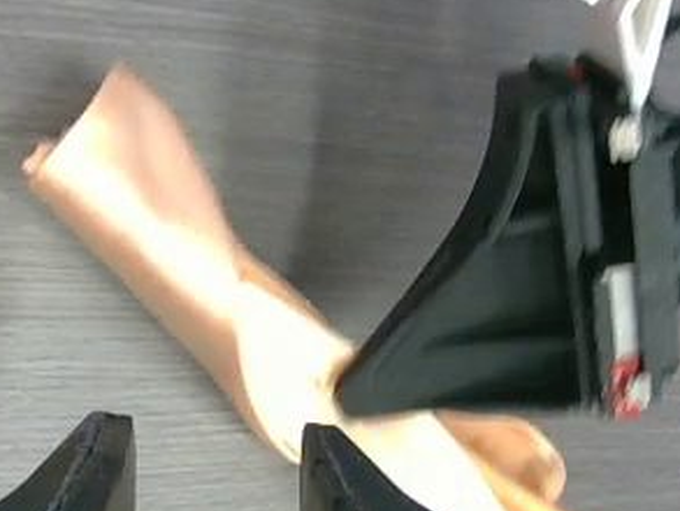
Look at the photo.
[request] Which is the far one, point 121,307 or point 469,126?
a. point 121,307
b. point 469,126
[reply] b. point 469,126
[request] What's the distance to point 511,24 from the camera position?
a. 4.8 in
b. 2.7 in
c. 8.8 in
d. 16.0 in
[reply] d. 16.0 in
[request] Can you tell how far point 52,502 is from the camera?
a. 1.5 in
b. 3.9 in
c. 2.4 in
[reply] b. 3.9 in
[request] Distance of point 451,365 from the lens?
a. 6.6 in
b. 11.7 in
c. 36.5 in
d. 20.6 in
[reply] b. 11.7 in
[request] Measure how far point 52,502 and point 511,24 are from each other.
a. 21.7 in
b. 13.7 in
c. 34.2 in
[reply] b. 13.7 in
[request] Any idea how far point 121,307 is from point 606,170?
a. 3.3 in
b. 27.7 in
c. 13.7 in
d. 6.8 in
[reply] d. 6.8 in
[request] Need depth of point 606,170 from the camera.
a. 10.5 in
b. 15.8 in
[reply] a. 10.5 in
